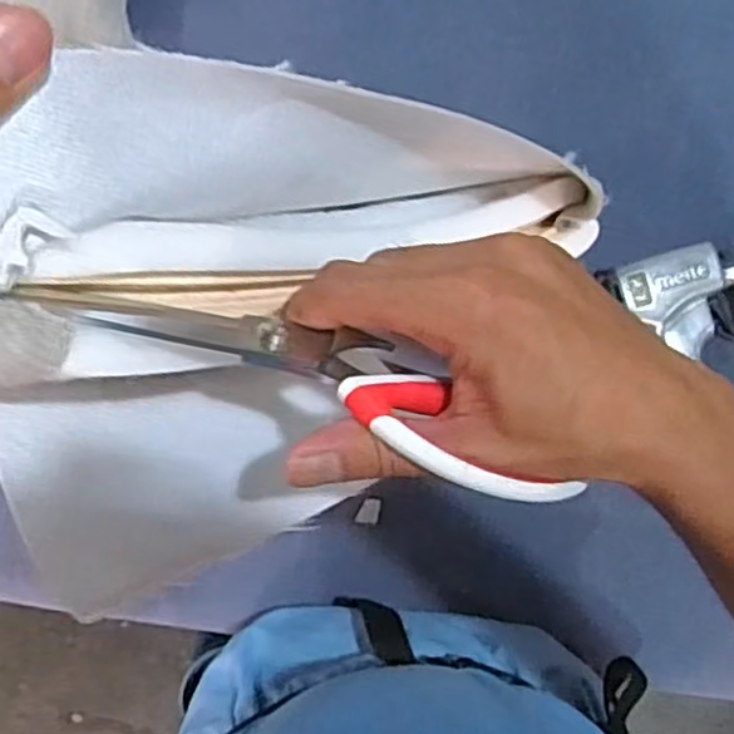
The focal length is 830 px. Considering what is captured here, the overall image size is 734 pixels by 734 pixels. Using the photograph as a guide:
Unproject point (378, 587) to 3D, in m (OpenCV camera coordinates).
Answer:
(0.011, 0.164, 0.617)

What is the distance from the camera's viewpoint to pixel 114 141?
0.250 m

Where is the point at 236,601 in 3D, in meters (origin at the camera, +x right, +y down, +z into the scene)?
(-0.093, 0.175, 0.634)

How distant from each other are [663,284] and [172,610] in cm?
43.3

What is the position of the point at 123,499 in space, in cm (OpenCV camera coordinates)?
(-8.2, 4.7, 30.5)

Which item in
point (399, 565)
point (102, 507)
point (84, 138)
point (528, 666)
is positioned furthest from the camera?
point (399, 565)

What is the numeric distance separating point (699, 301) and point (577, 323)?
1.220 feet

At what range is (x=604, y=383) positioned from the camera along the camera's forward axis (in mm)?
258

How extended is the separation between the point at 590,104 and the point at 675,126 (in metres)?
0.069

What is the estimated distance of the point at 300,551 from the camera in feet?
2.070

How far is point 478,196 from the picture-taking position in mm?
444

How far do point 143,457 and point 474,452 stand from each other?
0.122 m

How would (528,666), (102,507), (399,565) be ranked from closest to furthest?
(102,507)
(528,666)
(399,565)

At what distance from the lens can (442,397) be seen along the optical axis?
0.281 metres

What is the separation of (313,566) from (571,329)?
41.8 centimetres

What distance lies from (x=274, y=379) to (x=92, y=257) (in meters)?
0.115

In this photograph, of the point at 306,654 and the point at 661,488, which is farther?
the point at 306,654

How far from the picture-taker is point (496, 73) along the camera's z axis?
2.095ft

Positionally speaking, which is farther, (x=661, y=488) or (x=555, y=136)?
(x=555, y=136)

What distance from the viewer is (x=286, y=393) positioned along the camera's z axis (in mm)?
360

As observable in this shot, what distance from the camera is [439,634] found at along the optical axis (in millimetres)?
552

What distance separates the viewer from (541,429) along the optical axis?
0.844 feet

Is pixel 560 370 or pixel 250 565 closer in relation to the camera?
pixel 560 370
